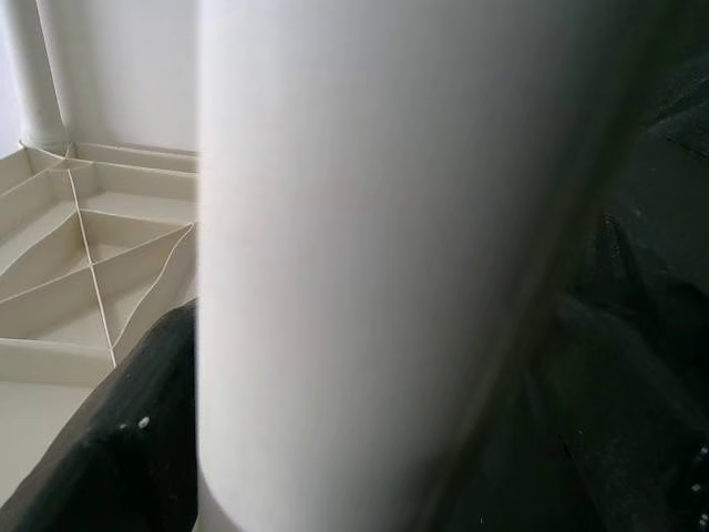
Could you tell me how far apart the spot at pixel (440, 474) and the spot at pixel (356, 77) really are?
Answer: Around 5.5 centimetres.
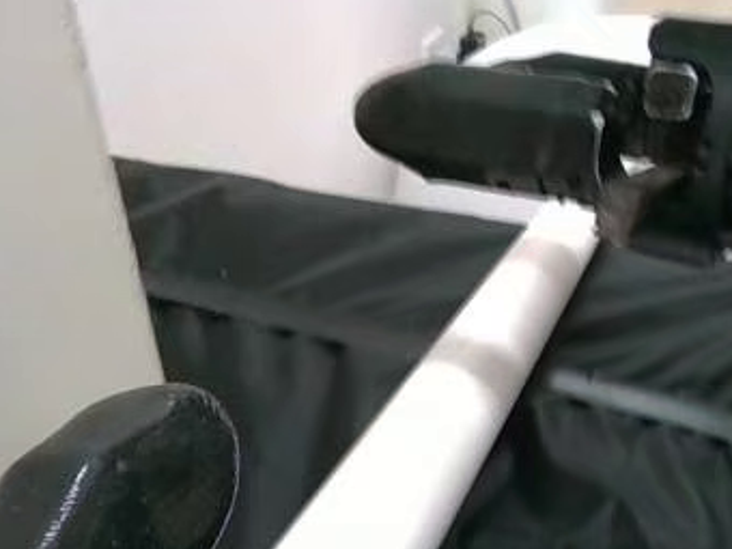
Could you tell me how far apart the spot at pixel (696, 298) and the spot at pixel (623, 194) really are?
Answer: Around 17.1 centimetres.
